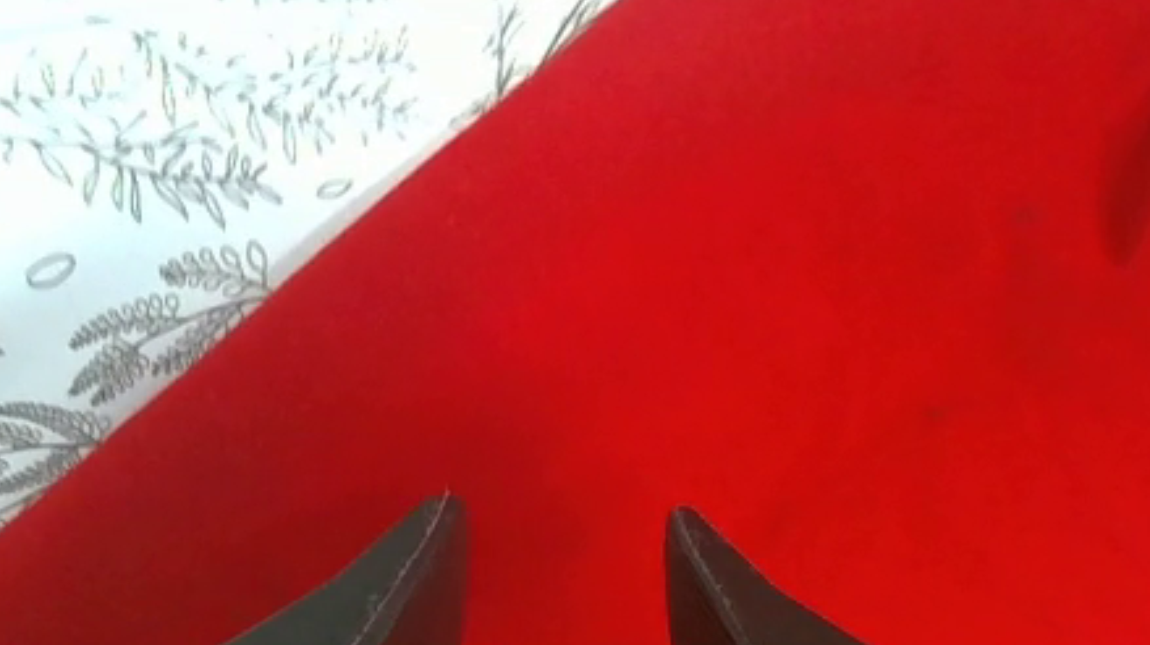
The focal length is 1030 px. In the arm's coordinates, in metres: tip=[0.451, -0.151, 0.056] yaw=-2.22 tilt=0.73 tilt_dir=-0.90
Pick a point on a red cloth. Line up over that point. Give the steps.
Red cloth: at (957, 239)
Going straight down, the gripper lands at: (515, 466)
Gap right in the image ≈ 0.083 m
Gap up in the image ≈ 0.041 m
Image right, in the arm's axes = (cos(yaw), sin(yaw)) = (cos(-2.22), sin(-2.22)) = (-0.605, -0.797)
Image up, in the arm's axes = (-sin(yaw), cos(yaw)) = (0.797, -0.605)
Move = gap right · image right + gap up · image up = 0.083 · (-0.605, -0.797) + 0.041 · (0.797, -0.605) = (-0.018, -0.091) m
New position = tip + move = (0.451, -0.151) + (-0.018, -0.091) = (0.433, -0.242) m
Length of the move = √((-0.018)² + (-0.091)²) = 0.093 m
Lined up already (within 0.02 m)? 0.093 ≥ 0.02, so no
